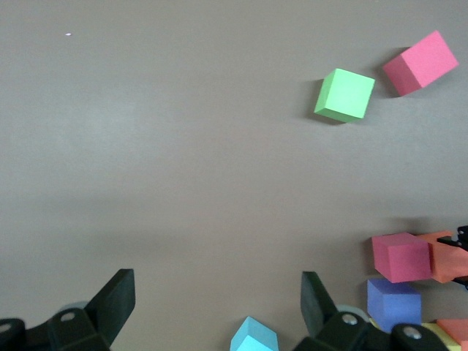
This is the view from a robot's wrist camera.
If the light blue block @ (252, 336) is tapped gently on its right side as the camera sees it, so it shifts a bit, are the green block @ (345, 91) and the light blue block @ (252, 336) further apart or closer together afterwards? Answer in JSON. -> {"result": "further apart"}
Suppose you tipped the photo onto its side so its top edge faced right. Which of the green block @ (345, 91) or the orange block @ (449, 259) would sit nearer the left edge? Answer in JSON. -> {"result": "the orange block"}
If the green block @ (345, 91) started tipping sideways toward the light blue block @ (252, 336), which side of the green block @ (345, 91), left or right as the camera sees it, would need a brace? Answer in JSON. -> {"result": "left"}
If the purple block @ (393, 303) were pushed a little toward the left edge of the frame, would it get farther from the centre? Answer in JSON. -> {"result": "no"}
Which side edge of the frame is the orange block @ (449, 259) farthest from: right or left? Answer in JSON. -> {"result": "left"}
A person stands in front of the camera, facing it. Which of their hands, right or left, is nearer to the purple block @ (393, 303)? Answer in JSON. -> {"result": "left"}
